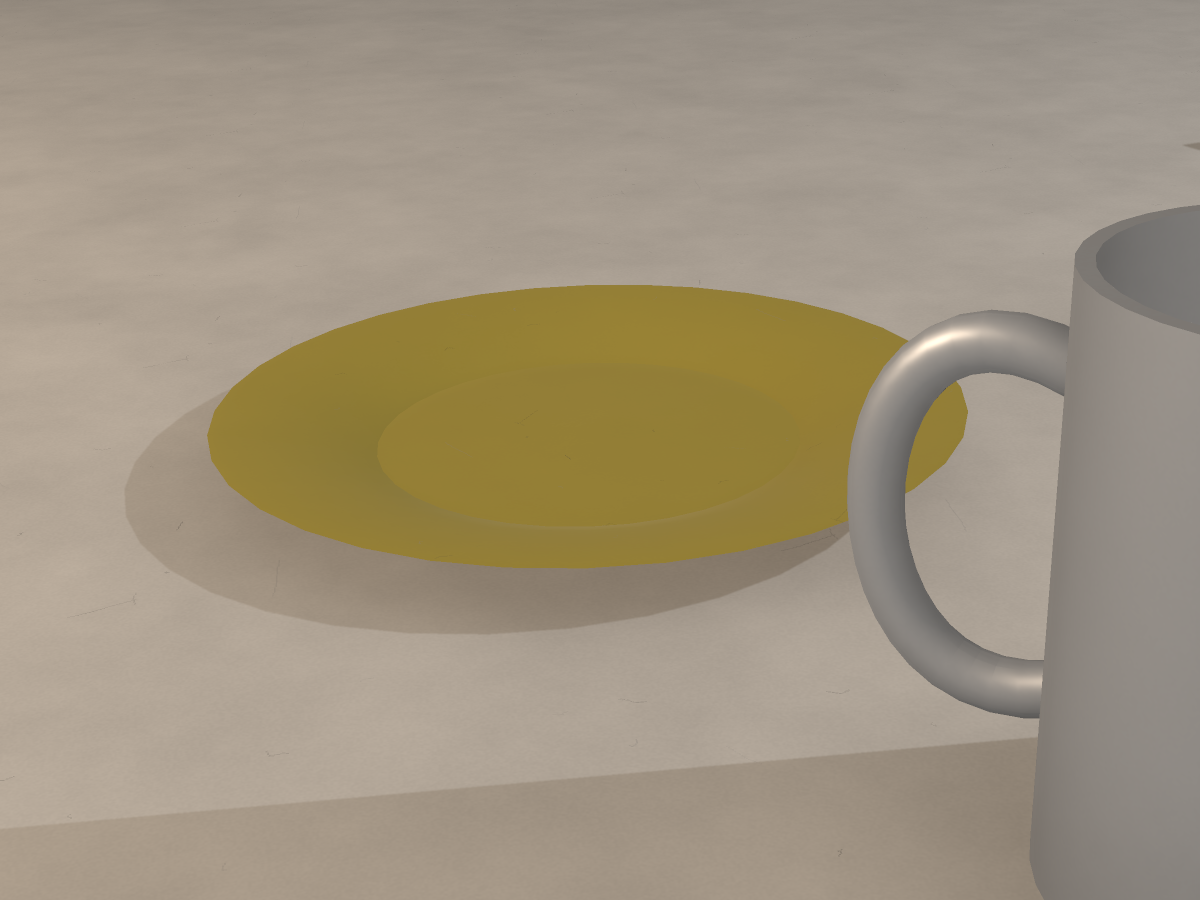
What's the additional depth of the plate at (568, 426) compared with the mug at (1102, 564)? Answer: 0.216 m
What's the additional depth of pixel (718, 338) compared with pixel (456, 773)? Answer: 0.187 m
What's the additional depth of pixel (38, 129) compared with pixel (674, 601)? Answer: 0.466 m
